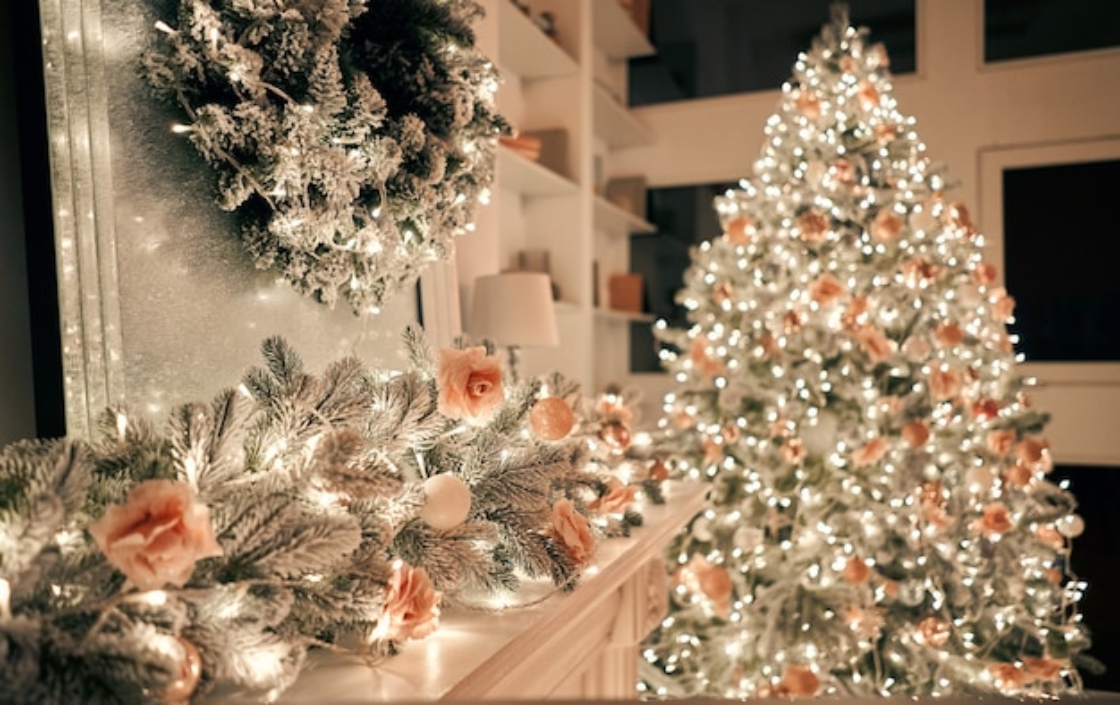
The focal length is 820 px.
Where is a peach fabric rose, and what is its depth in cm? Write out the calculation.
Pixel: (156, 534)
Edges: (93, 539), (213, 530)
Apparent size = √((213 − 93)² + (539 − 530)²) = 120 px
True size ≈ 10.7 cm
Depth = focal length × true size ÷ apparent size = 820 × 10.7 ÷ 120 = 73.1 cm
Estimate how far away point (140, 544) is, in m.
0.720
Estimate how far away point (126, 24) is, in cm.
98.0
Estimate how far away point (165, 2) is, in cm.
102.1
